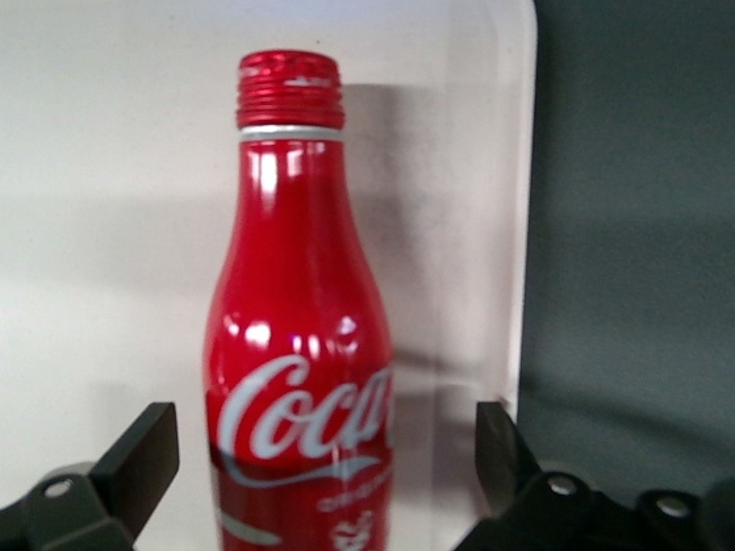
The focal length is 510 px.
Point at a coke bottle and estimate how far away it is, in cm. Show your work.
Location: (296, 345)
Edges: (213, 301), (380, 301)
Size in pixels = 380 - 213 = 167 px
True size: about 4.4 cm
Distance from the camera = focal length * true size / size in pixels = 510 * 4.4 / 167 = 13.4 cm
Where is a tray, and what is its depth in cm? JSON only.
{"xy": [82, 62], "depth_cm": 18.1}
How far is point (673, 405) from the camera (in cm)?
15.1
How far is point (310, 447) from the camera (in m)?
0.125
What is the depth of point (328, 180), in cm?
13.1
